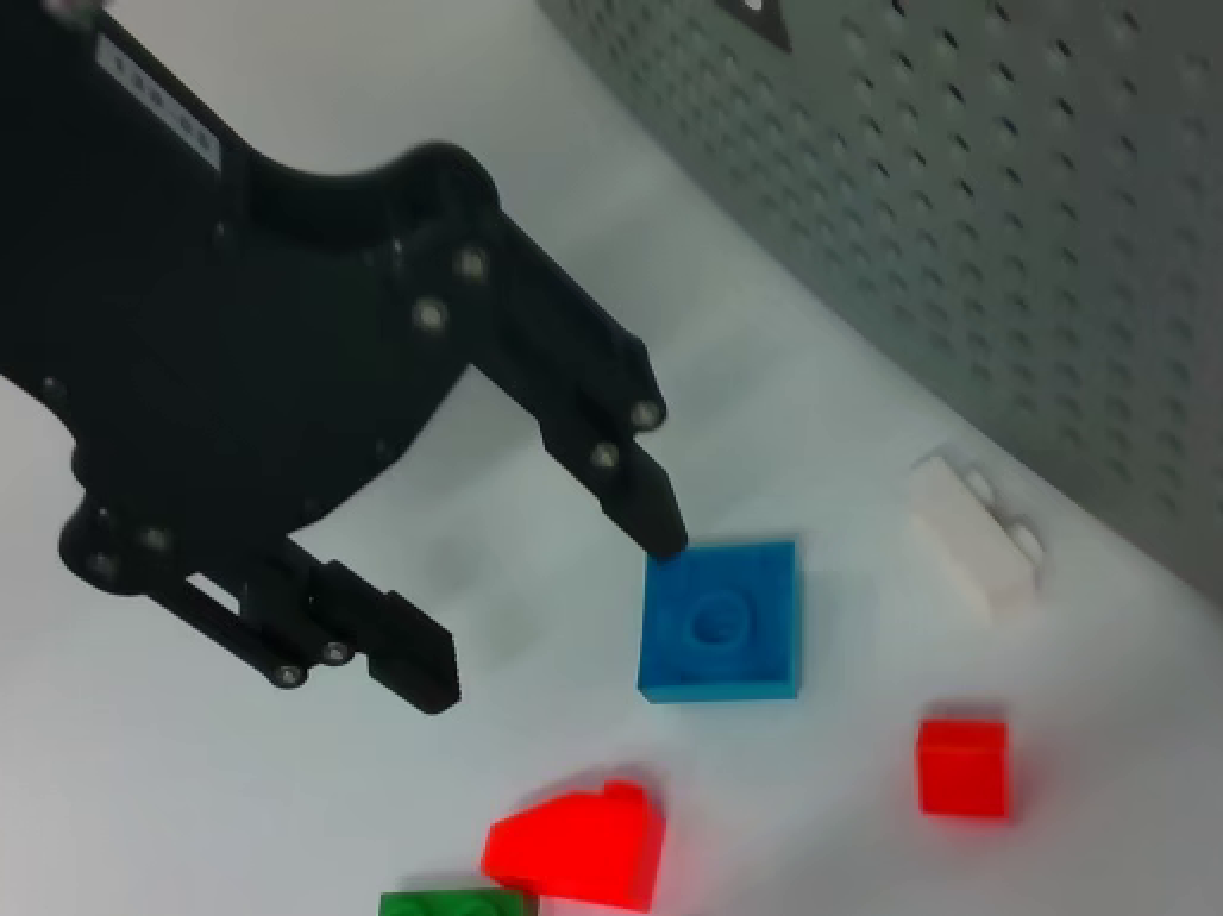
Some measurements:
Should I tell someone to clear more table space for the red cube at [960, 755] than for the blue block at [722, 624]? no
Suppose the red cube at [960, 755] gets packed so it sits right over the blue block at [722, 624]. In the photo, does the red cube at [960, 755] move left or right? left
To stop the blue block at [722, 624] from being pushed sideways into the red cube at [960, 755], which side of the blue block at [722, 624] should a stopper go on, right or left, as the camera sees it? right
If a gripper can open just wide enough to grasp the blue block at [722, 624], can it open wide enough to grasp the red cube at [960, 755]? yes
